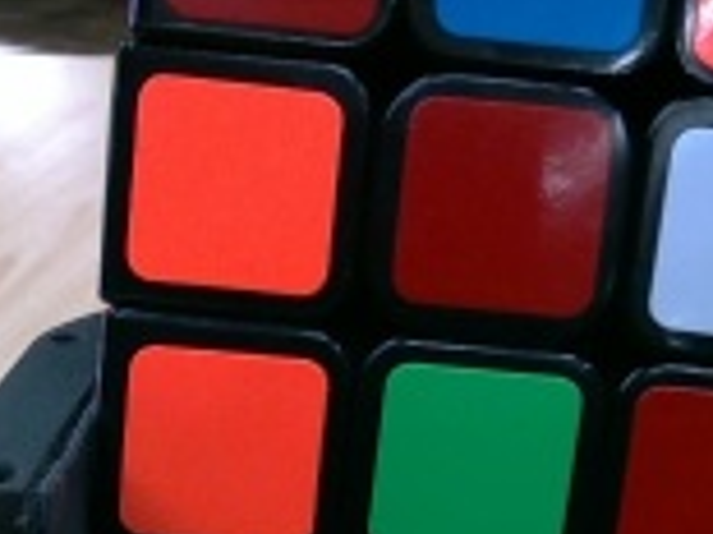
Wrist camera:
Where along the depth axis is the puzzle cube @ (485, 204), counting from the camera?
Options: 57 mm | 179 mm | 83 mm | 122 mm

83 mm

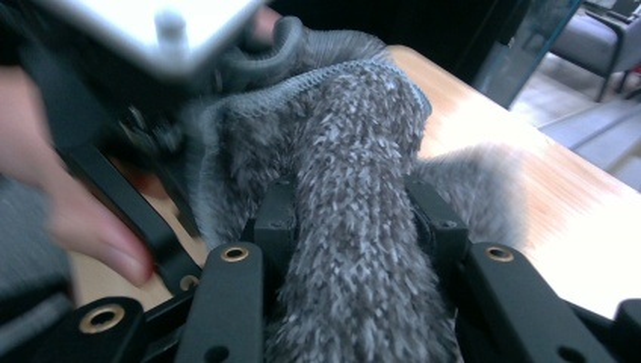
Where along the depth axis is the spot at (30, 174), counting from the camera?
Options: 101 mm | 208 mm

101 mm

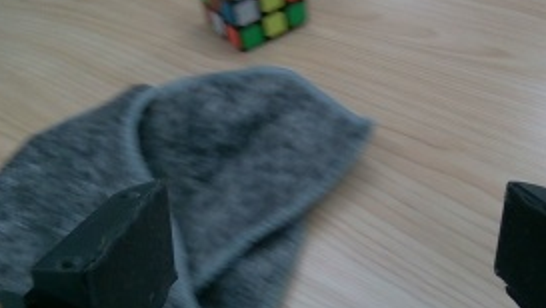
Where along the depth axis is the cloth @ (177, 173), counting from the camera?
Options: 320 mm | 215 mm

215 mm

